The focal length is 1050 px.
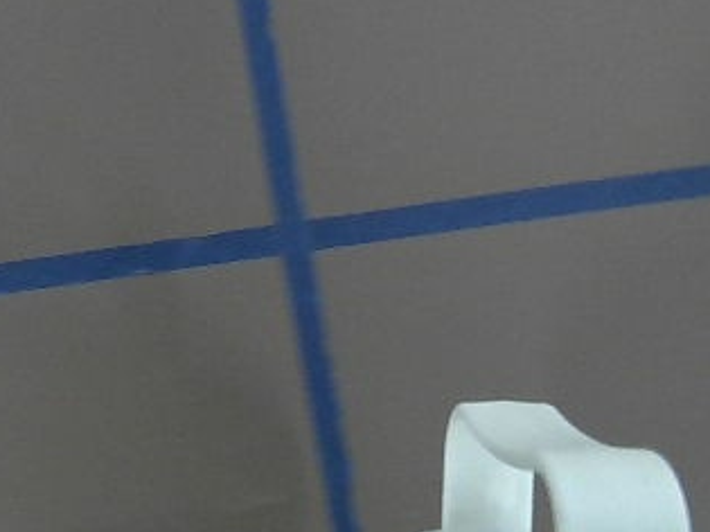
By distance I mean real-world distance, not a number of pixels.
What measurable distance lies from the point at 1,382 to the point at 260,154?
10.9cm

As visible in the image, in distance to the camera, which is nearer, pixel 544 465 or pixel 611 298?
pixel 544 465

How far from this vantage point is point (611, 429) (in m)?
0.336

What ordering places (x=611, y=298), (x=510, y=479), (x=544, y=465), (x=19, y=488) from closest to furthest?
(x=544, y=465) < (x=510, y=479) < (x=19, y=488) < (x=611, y=298)

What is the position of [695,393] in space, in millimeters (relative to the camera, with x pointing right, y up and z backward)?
(107, -41, -340)

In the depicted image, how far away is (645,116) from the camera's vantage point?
34.8 cm

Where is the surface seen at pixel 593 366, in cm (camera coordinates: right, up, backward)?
(7.5, -3.2, -33.8)

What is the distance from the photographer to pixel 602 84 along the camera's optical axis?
348 millimetres

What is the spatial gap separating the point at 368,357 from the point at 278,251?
1.73 inches

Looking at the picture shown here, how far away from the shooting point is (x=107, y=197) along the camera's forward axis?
329mm

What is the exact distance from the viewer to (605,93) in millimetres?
347

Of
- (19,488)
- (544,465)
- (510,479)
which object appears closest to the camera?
(544,465)

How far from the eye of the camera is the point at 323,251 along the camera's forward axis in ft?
1.096

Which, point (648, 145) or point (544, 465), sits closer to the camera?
point (544, 465)

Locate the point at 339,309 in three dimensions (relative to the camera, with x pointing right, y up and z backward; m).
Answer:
(-0.005, -0.014, -0.332)

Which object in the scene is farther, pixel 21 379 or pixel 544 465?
pixel 21 379

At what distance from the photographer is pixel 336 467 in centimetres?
32.6

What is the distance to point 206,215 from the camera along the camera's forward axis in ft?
1.088

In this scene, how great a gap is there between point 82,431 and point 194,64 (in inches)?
4.77

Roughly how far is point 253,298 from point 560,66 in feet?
0.399

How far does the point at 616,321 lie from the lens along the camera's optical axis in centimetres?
34.0

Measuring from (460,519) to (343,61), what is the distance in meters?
0.180

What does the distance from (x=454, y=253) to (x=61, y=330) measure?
126mm
